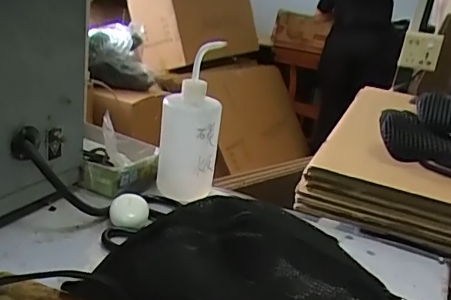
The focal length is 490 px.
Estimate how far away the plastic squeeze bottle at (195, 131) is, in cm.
67.0
